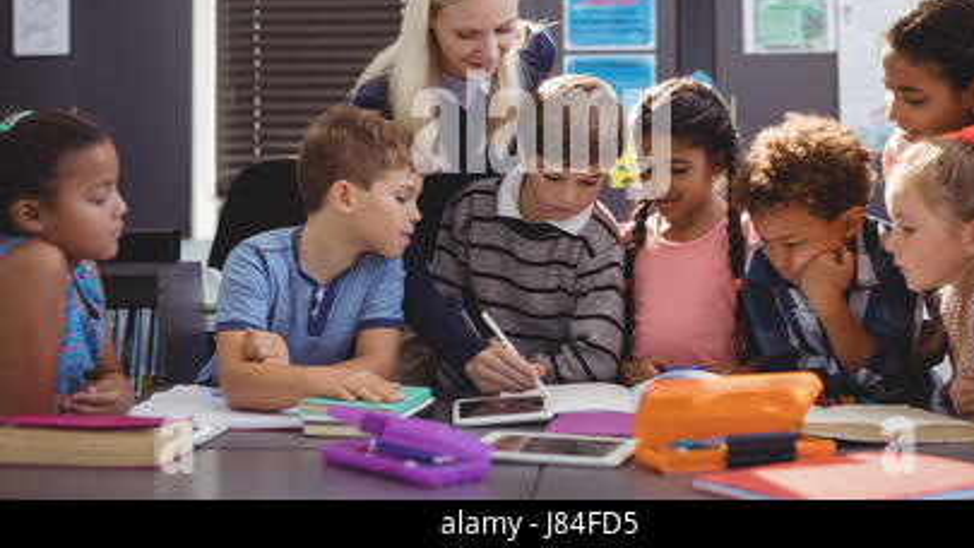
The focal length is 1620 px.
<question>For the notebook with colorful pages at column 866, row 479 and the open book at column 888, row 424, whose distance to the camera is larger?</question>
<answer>The open book.</answer>
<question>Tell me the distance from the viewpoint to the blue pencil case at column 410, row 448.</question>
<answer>2.06 m.</answer>
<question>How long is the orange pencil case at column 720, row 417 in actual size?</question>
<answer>0.25 m.</answer>
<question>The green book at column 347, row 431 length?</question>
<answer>0.19 m.</answer>
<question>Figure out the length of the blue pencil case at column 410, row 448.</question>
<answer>0.21 m.</answer>
